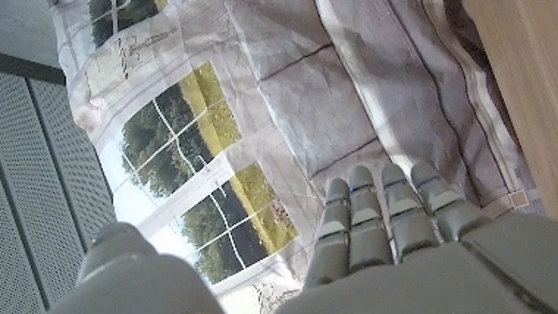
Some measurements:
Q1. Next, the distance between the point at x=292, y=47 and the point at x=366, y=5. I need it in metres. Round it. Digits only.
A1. 0.14

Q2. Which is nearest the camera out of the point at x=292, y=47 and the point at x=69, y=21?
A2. point at x=292, y=47

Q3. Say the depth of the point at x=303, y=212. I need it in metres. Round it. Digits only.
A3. 0.60

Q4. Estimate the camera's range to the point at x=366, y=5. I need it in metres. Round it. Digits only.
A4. 0.57

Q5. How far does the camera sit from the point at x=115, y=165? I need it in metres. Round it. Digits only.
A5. 0.75

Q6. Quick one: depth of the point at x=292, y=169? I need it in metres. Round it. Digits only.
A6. 0.60

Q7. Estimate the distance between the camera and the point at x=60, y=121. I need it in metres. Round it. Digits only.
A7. 1.65

